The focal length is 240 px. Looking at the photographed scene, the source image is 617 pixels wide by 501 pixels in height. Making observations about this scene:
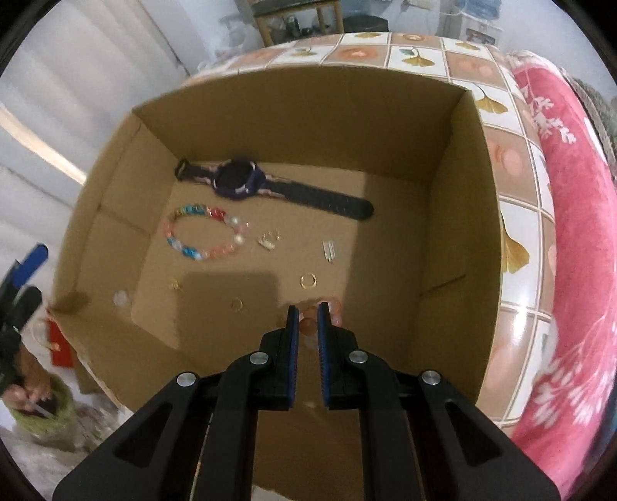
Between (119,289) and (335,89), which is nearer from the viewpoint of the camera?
(335,89)

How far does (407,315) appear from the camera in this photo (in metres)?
0.17

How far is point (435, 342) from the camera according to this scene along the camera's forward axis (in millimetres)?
108

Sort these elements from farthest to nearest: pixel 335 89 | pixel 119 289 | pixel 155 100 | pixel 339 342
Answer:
1. pixel 119 289
2. pixel 155 100
3. pixel 335 89
4. pixel 339 342

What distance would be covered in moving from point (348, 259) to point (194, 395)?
15.1 centimetres

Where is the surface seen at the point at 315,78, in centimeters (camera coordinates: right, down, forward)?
(0.6, -11.2, 12.0)

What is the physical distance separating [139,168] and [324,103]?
201 mm

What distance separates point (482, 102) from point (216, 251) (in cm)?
35.6

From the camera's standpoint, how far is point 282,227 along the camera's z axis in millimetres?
206

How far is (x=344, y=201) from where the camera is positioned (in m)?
0.20

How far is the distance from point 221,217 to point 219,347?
0.396ft

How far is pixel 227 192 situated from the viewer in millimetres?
215

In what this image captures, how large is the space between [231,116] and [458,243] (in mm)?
192

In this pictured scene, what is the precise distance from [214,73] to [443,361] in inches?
20.84

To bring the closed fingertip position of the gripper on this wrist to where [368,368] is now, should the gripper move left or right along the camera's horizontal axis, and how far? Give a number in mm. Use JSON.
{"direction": "right", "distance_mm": 20}

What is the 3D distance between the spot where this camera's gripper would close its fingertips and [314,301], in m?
0.06

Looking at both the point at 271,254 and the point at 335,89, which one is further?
the point at 271,254

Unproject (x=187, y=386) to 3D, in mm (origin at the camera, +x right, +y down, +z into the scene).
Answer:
(-38, 42, 61)

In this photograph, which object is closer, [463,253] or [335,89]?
[463,253]

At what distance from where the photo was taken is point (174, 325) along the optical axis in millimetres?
203

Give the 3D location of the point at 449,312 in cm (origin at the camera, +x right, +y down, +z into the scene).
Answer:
(7.1, 2.9, 10.0)

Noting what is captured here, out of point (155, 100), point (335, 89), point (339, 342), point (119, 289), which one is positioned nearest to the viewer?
point (339, 342)

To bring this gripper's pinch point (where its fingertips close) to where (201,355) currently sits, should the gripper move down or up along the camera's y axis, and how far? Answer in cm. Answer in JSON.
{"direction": "down", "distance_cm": 5.6}

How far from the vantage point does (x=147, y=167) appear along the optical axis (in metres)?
0.21

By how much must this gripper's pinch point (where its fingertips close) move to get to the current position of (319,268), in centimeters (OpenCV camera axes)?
(1.0, -2.6, 6.1)

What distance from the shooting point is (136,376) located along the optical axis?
0.393 ft

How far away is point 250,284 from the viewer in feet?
0.65
